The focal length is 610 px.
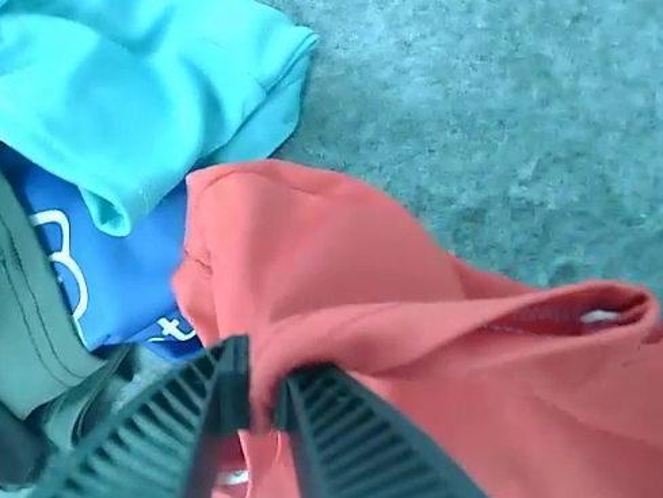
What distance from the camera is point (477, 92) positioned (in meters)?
0.27

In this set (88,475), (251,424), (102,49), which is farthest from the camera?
(102,49)

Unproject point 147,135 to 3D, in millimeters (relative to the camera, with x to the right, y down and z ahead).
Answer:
(-68, -42, 221)

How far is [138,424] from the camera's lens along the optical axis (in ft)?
0.33

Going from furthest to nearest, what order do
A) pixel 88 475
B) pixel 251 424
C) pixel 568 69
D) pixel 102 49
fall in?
pixel 568 69, pixel 102 49, pixel 251 424, pixel 88 475

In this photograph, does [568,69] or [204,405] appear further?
[568,69]

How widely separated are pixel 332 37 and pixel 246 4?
4.2 cm

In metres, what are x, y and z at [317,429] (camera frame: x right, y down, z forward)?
(-0.002, 0.030, 0.103)

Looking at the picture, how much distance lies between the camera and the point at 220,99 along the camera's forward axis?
24.3cm

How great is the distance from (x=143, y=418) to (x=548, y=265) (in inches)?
8.26

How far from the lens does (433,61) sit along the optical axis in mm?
269

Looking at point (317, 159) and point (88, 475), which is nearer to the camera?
point (88, 475)

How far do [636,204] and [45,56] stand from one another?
240 mm

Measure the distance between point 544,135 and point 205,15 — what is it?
0.493 feet

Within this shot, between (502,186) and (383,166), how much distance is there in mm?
51

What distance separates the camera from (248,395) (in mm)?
121

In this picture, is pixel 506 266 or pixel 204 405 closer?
pixel 204 405

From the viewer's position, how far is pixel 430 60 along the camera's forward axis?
0.27 metres

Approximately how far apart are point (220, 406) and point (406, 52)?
200 millimetres

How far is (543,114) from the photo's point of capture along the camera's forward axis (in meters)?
0.27

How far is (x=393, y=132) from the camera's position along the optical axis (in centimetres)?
27.1

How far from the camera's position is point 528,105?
0.877 feet

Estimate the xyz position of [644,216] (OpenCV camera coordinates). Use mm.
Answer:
(130, -14, 266)
